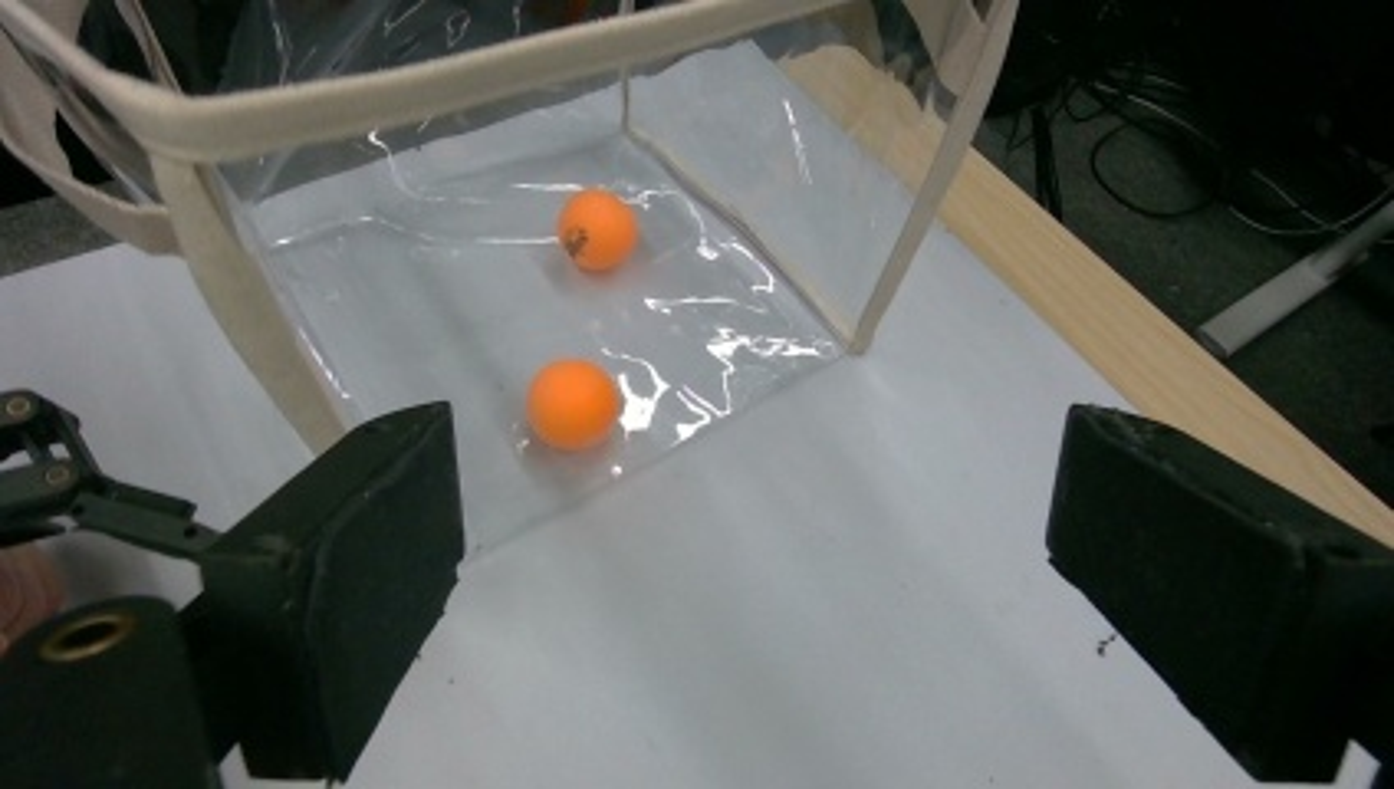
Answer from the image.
the orange ball at 596,225 depth from viewpoint (cm) ... 36.4
the orange ball at 596,225 grasp width (cm) ... 4.0
